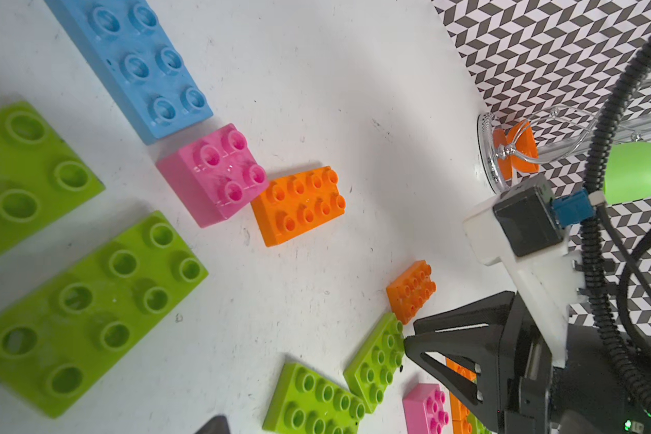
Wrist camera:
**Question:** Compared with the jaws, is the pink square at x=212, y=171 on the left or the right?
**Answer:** left

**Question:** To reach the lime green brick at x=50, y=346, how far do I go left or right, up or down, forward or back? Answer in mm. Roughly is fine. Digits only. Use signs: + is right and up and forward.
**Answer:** [-100, +7, +17]

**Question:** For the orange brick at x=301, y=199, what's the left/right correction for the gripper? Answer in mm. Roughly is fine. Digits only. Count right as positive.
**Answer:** -43

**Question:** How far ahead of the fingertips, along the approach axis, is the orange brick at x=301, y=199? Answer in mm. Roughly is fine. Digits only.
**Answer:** 130

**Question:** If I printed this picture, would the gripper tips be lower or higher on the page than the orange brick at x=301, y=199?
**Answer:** lower

